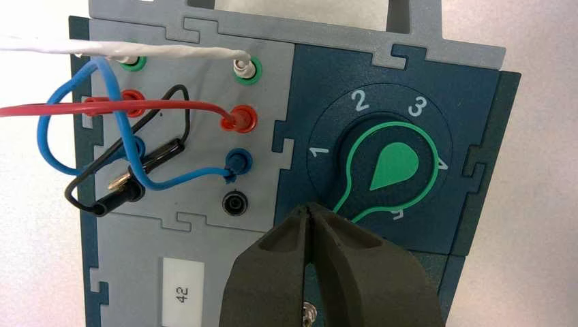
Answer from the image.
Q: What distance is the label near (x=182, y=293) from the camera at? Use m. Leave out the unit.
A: 0.176
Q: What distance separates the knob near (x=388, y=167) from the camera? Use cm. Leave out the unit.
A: 13.1
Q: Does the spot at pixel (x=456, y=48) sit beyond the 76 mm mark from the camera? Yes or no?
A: yes
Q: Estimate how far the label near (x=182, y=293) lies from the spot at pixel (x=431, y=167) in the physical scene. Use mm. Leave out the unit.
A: 155
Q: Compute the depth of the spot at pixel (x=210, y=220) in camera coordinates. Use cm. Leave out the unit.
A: 16.3
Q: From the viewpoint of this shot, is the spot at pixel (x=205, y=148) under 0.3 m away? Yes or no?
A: yes
